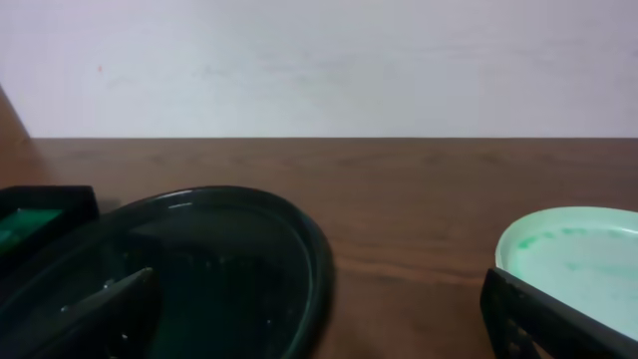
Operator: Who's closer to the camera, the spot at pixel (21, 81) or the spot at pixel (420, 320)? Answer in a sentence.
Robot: The spot at pixel (21, 81) and the spot at pixel (420, 320) differ in depth, and the closer of them is the spot at pixel (420, 320).
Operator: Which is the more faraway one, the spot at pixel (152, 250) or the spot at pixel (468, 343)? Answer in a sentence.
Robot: Of the spot at pixel (152, 250) and the spot at pixel (468, 343), the more remote from the camera is the spot at pixel (152, 250).
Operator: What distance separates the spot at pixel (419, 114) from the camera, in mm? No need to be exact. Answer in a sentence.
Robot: The camera is separated from the spot at pixel (419, 114) by 562 millimetres.
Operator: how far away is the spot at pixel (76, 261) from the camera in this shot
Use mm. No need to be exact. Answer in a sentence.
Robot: From where the picture was taken, the spot at pixel (76, 261) is about 386 millimetres away.
